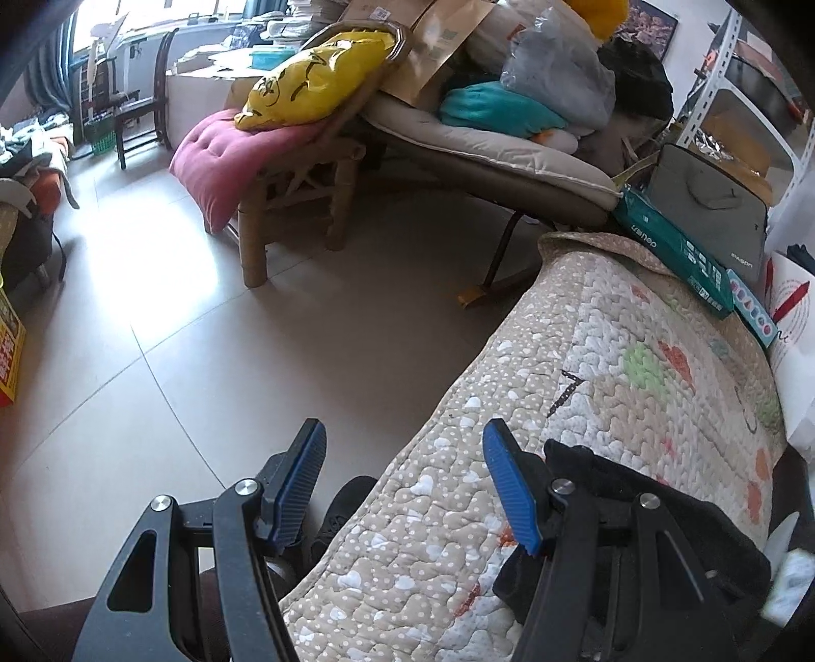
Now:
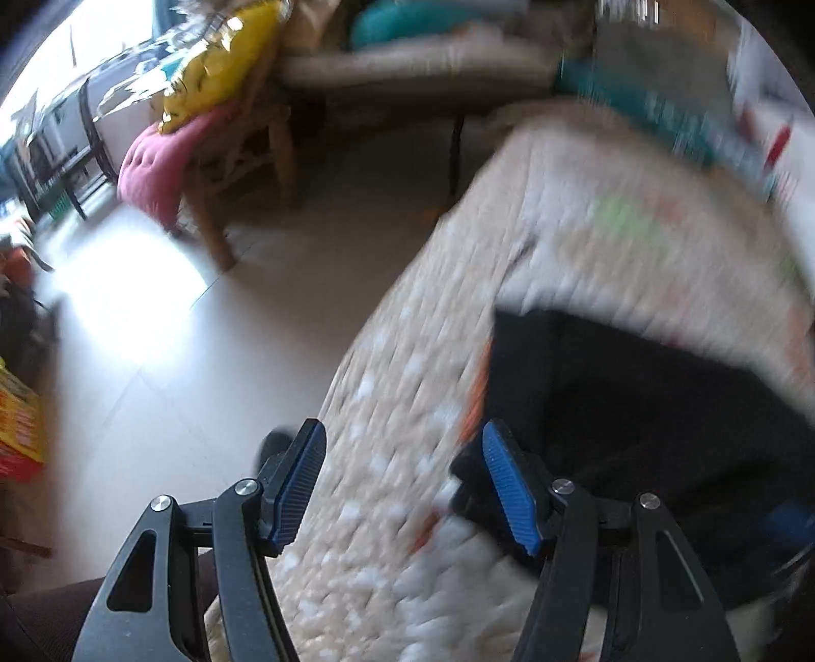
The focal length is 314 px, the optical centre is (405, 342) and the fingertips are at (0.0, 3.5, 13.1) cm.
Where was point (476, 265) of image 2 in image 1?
[528, 391]
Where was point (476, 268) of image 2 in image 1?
[528, 394]
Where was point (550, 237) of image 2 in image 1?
[588, 382]
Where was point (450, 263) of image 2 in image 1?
[504, 382]
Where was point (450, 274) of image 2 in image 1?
[505, 393]
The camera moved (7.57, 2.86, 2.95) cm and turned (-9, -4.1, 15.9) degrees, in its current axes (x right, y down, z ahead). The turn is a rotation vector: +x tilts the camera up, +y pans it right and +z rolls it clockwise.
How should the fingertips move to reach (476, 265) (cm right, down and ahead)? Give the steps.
Match in image 1: (528, 391)
Lens distortion: too large to triangulate
Depth ≈ 22.1 cm
Right of the camera ≈ 5.2 cm
Down from the camera ≈ -5.7 cm
From the fingertips = (right, down, depth) - fingertips = (5.2, -5.7, 22.1) - (0.0, 3.5, 13.1) = (5.2, -9.2, 9.0) cm
Between the fingers? no
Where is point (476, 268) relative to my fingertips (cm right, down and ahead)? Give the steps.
Match in image 1: (528, 394)
Lens distortion: too large to triangulate
Depth ≈ 21.8 cm
Right of the camera ≈ 5.1 cm
Down from the camera ≈ -5.3 cm
From the fingertips = (right, down, depth) - fingertips = (5.1, -5.3, 21.8) - (0.0, 3.5, 13.1) = (5.1, -8.8, 8.7) cm
Between the fingers? no
